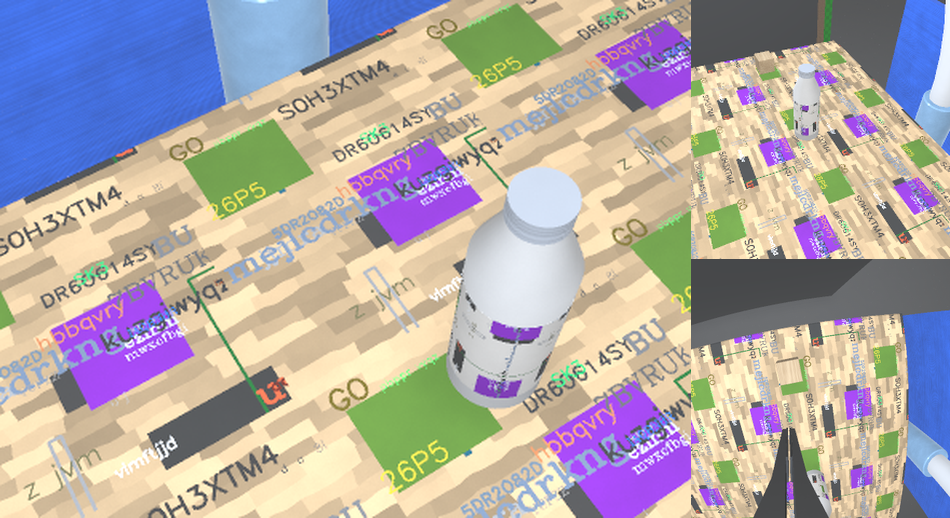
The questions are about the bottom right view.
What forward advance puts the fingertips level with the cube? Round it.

26 centimeters

